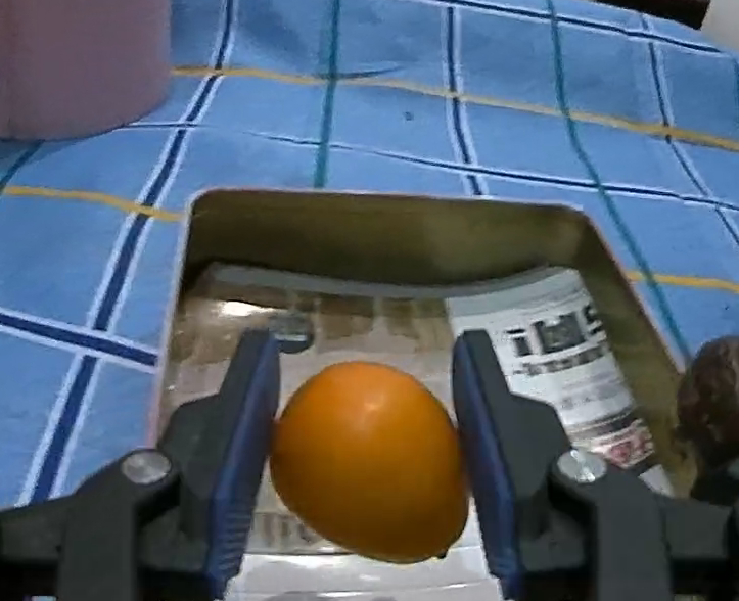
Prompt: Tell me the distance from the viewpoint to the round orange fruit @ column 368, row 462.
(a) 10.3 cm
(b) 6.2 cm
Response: a

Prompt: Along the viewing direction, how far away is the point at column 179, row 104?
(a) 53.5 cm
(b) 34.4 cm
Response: b

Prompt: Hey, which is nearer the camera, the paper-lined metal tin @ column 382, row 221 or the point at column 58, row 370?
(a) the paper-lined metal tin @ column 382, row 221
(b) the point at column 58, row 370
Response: b

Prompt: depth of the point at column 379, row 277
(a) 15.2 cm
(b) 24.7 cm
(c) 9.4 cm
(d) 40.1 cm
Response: b

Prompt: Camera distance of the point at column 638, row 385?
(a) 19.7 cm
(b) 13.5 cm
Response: a

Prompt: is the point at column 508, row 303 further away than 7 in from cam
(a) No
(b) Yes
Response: b

